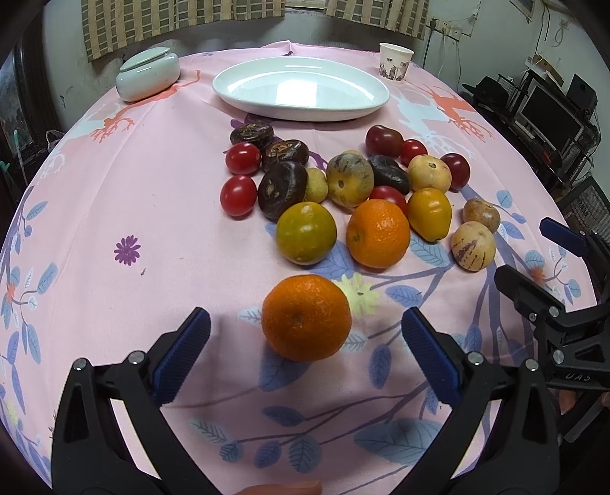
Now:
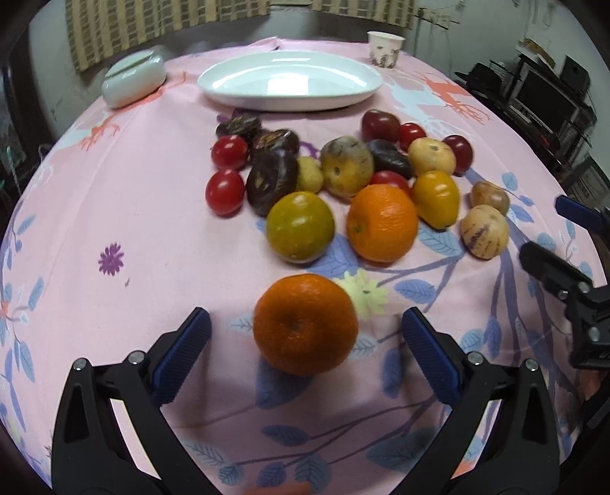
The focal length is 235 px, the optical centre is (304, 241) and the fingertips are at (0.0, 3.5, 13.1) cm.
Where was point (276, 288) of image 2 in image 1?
[283, 285]
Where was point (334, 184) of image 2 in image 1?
[337, 195]
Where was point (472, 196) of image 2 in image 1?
[464, 212]
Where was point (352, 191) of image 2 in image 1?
[353, 203]
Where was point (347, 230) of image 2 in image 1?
[346, 238]
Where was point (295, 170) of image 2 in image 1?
[304, 181]
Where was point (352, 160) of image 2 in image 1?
[355, 175]
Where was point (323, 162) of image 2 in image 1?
[329, 174]
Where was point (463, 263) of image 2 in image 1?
[451, 273]
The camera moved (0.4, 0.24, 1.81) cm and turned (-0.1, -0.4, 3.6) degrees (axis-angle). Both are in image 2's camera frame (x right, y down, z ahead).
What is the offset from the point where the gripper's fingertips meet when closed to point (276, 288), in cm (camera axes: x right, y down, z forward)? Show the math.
Match in image 1: (283, 285)
Lens distortion: too large to triangulate
Depth by eye ≈ 9.4 cm
Right of the camera = (x − centre x) × depth ÷ focal length = (276 − 304) × 9.4 ÷ 235 = -1.1 cm
Down from the camera = (y − centre y) × depth ÷ focal length = (288 − 241) × 9.4 ÷ 235 = 1.9 cm
Offset = (right, down, depth) − fingertips = (-1.1, 1.9, 9.4) − (0.0, 3.5, 13.1) = (-1.1, -1.6, -3.7) cm
Between the fingers? no
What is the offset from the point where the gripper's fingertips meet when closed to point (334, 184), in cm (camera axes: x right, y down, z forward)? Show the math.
Match in image 1: (337, 195)
Lens distortion: small
With the camera's turn undone = (337, 195) rotated by (0.1, 0.4, -3.6) degrees = (336, 192)
Shift in y = 192 − 184 = 8 px, too small to triangulate
Depth by eye ≈ 15.6 cm
Right of the camera = (x − centre x) × depth ÷ focal length = (334 − 304) × 15.6 ÷ 235 = 2.0 cm
Down from the camera = (y − centre y) × depth ÷ focal length = (184 − 241) × 15.6 ÷ 235 = -3.8 cm
Offset = (right, down, depth) − fingertips = (2.0, -3.8, 15.6) − (0.0, 3.5, 13.1) = (2.0, -7.3, 2.5) cm
Between the fingers? no
